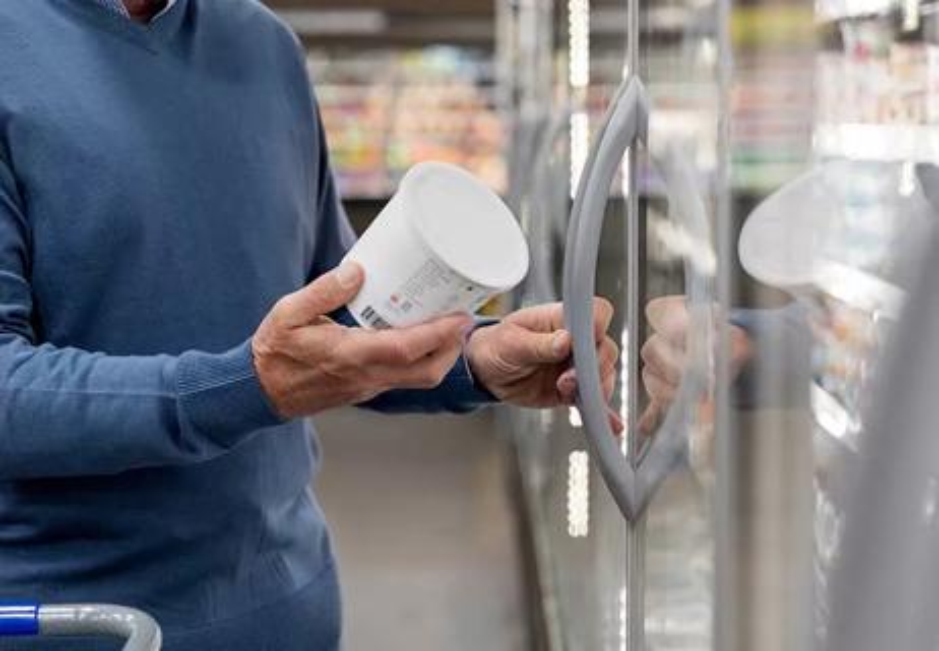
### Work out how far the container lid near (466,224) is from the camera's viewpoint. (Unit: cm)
approx. 171.9 centimeters

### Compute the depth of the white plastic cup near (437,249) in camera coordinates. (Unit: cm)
approx. 164.1 centimeters

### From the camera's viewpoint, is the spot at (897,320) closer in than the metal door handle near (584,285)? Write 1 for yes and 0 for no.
1

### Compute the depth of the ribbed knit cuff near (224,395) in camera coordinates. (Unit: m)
approx. 1.766 meters

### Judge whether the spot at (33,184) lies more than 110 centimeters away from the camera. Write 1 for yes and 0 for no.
1

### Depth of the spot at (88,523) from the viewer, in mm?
approx. 1895 millimeters

